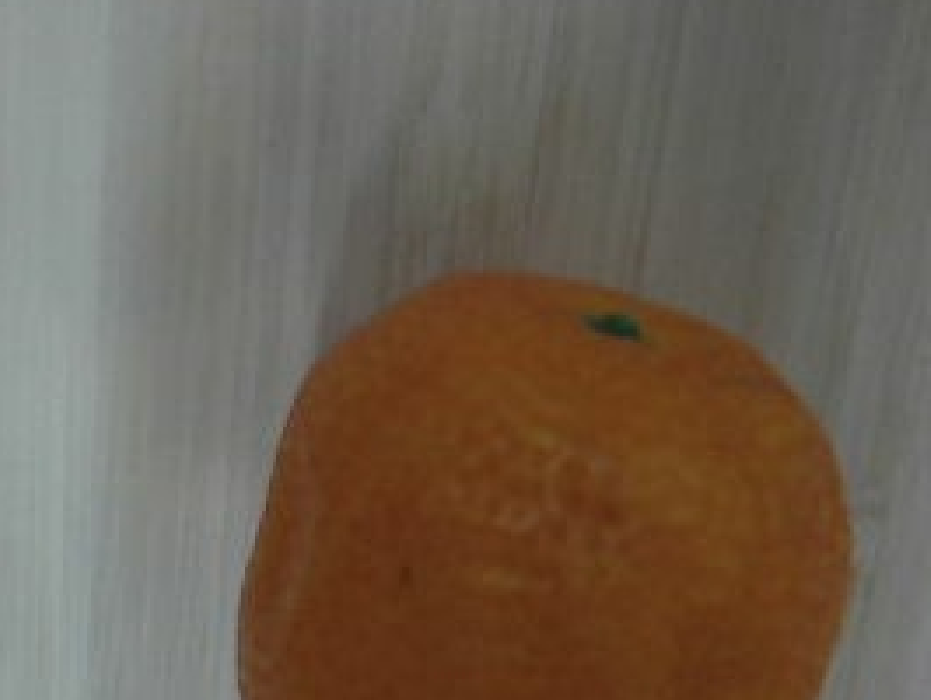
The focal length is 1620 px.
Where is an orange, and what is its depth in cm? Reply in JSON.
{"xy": [554, 561], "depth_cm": 15.9}
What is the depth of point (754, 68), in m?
0.203
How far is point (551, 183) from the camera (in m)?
0.208
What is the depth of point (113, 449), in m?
0.220
